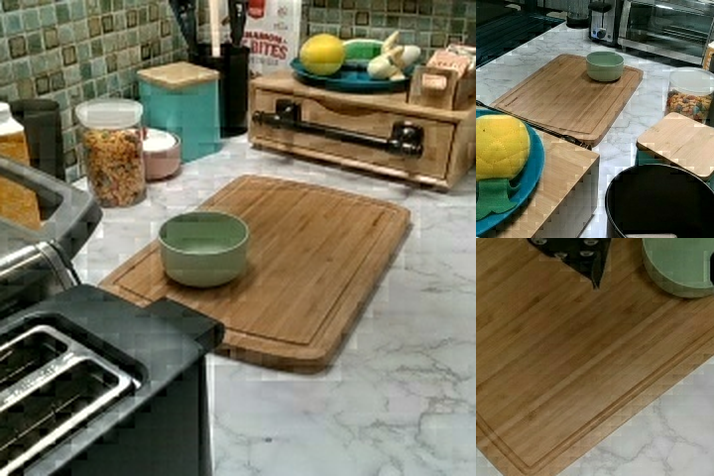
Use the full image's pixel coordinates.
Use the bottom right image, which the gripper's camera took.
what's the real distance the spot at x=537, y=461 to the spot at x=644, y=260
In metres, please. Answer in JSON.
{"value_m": 0.240}
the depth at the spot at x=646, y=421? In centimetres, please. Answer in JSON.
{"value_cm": 43.8}
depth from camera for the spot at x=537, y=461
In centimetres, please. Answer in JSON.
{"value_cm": 42.3}
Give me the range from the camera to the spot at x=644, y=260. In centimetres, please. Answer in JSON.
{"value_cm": 41.6}
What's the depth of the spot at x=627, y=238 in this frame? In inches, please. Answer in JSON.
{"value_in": 17.9}
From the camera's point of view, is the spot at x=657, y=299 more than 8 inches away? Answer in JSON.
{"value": true}
